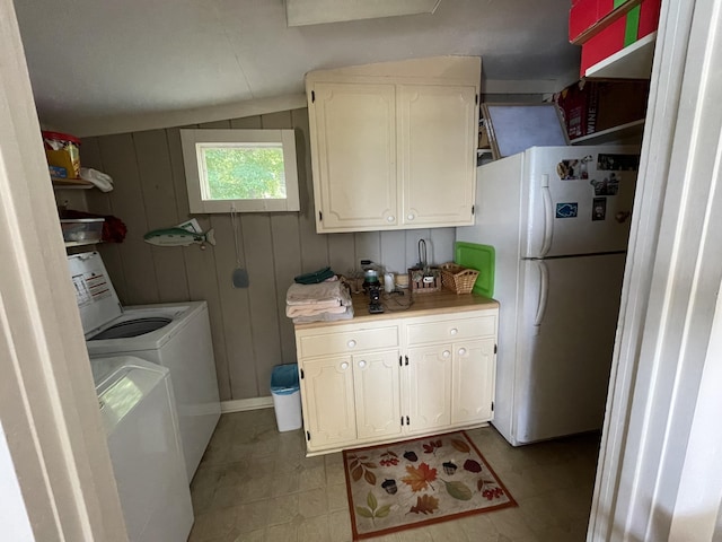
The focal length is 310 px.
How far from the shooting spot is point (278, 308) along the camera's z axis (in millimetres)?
2242

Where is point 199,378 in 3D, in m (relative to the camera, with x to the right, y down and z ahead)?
(-0.97, 0.65, 1.86)

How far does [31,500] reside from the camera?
1.23ft

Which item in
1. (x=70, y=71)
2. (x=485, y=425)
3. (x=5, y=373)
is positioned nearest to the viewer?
(x=5, y=373)

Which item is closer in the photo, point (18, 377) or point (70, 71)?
point (18, 377)

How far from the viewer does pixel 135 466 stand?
1.02 meters

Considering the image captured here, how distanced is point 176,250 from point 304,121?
3.97ft

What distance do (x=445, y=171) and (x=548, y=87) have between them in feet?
3.40

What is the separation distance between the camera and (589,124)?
1.77m

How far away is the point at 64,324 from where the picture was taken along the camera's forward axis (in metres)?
0.44

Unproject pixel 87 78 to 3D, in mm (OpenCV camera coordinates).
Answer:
(-1177, -827, 1332)

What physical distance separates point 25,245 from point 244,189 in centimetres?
180

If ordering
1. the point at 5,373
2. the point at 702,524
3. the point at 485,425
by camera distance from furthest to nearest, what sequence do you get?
the point at 485,425, the point at 702,524, the point at 5,373

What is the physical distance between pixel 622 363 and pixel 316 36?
1.57 m

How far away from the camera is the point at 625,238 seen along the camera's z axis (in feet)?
5.39

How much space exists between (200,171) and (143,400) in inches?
56.6

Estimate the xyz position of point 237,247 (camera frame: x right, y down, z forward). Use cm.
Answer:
(-85, -16, 213)

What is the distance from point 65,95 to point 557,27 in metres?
2.36

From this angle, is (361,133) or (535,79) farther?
(535,79)

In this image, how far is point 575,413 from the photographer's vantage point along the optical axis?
184cm

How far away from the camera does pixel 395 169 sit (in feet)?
6.10

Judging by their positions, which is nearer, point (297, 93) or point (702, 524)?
point (702, 524)

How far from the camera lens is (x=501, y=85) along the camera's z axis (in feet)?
6.93
